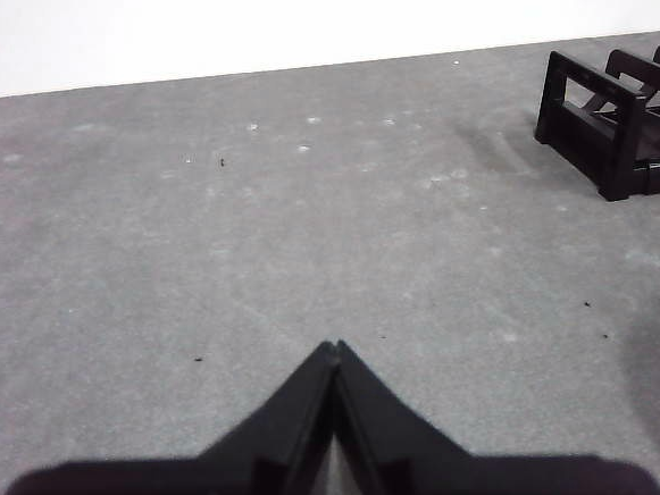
Distance of the surface at (314, 492) from camera < 60 millimeters? True or false?
false
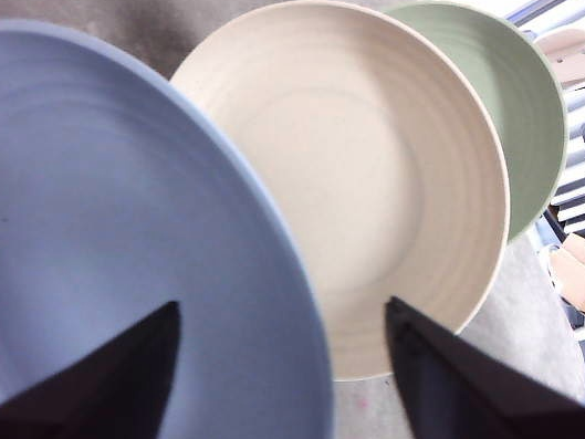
Distance of the surface at (386, 66) from camera < 110 millimeters? True or false?
false
